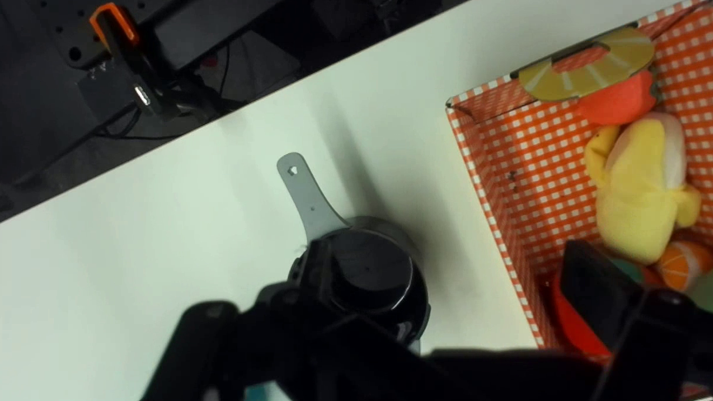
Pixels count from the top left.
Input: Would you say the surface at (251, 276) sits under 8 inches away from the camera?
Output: no
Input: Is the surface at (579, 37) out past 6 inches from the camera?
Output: yes
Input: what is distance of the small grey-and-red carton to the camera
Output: not in this picture
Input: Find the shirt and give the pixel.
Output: not in view
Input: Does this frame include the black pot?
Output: yes
